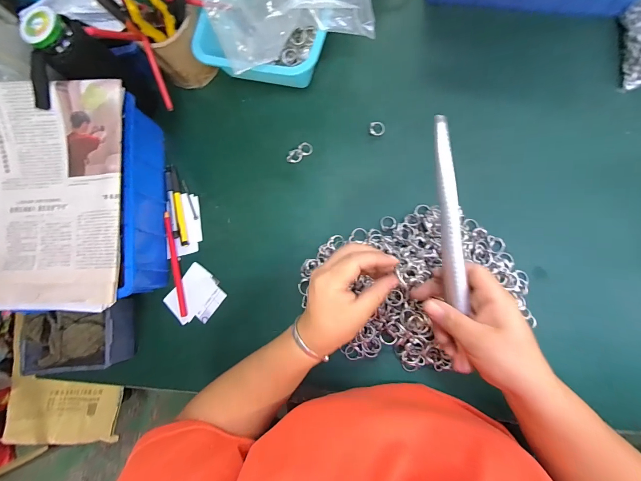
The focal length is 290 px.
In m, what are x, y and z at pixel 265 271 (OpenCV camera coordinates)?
(-0.081, 0.047, 0.431)

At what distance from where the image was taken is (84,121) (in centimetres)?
37.5

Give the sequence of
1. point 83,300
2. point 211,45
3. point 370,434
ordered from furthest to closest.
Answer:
point 211,45 → point 83,300 → point 370,434

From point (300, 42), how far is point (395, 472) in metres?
0.55

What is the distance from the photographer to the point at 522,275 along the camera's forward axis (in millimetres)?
366

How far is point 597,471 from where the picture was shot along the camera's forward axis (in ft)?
0.76

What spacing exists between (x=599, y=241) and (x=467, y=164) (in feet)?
0.63

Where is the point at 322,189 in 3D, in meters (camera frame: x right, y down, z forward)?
(0.003, -0.077, 0.437)

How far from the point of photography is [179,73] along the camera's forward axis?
1.499ft

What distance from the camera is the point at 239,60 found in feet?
1.27

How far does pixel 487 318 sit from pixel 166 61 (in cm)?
53.2

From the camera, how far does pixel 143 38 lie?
15.65 inches

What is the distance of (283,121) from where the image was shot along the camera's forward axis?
1.517 feet

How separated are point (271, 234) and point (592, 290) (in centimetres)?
43.4

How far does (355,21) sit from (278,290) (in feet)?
1.24

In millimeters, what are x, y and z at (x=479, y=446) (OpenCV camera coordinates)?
(135, 176, 247)

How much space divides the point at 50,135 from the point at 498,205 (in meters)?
0.62

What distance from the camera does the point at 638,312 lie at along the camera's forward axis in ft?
1.13

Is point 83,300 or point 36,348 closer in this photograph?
point 83,300

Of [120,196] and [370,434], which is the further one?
[120,196]

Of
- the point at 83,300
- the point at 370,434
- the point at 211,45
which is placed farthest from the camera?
the point at 211,45

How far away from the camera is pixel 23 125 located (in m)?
0.37
